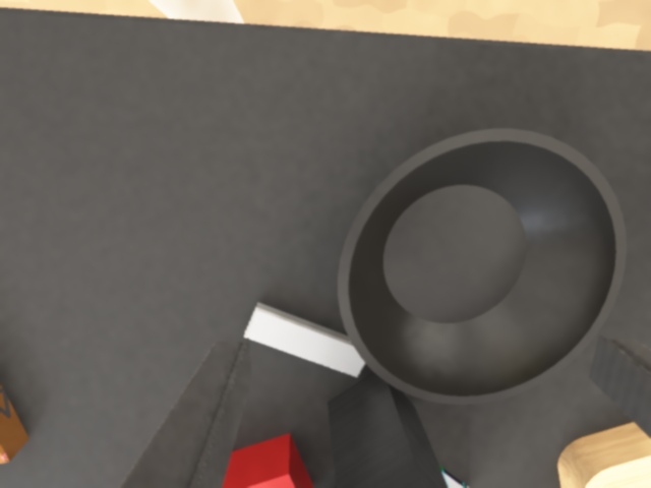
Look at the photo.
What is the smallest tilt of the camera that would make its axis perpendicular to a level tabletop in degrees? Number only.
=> 17
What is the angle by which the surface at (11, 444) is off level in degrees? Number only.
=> 90
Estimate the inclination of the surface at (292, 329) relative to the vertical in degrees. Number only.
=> 89
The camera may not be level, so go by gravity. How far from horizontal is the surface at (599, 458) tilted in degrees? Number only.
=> 90
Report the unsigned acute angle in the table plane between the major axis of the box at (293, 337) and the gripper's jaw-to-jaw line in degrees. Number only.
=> 25
